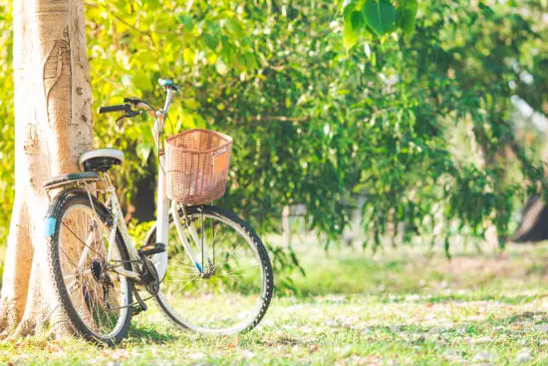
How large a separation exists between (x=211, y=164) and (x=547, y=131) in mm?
31934

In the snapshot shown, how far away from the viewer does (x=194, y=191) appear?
8.74 m

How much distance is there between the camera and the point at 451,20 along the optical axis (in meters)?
17.0

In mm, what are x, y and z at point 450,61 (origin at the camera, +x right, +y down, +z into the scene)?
(2378, -1634, 19299)

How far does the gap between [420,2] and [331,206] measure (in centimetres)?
378

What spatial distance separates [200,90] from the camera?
16.0 meters

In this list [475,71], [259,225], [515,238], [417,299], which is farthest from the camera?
[515,238]

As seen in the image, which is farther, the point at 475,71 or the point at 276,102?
the point at 475,71

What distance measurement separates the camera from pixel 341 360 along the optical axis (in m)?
7.52

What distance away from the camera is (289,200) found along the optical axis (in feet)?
57.2

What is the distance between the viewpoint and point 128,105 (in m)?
9.00

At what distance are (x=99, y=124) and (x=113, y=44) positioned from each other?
2.73 feet

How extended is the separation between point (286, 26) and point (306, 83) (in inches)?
26.3

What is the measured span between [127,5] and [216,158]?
468cm

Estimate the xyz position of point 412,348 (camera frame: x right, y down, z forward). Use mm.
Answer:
(801, 953, 8269)

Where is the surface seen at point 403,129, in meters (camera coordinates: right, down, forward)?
(1.39, -0.58, 15.43)

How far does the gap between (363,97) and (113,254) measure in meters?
7.57

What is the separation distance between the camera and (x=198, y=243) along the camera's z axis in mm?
9332

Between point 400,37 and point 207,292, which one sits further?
point 207,292

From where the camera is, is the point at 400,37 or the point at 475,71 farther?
the point at 475,71

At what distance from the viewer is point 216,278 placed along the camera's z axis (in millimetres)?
15854

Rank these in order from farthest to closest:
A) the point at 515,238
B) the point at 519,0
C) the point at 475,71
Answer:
the point at 515,238
the point at 519,0
the point at 475,71

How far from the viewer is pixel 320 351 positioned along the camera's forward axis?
794 cm
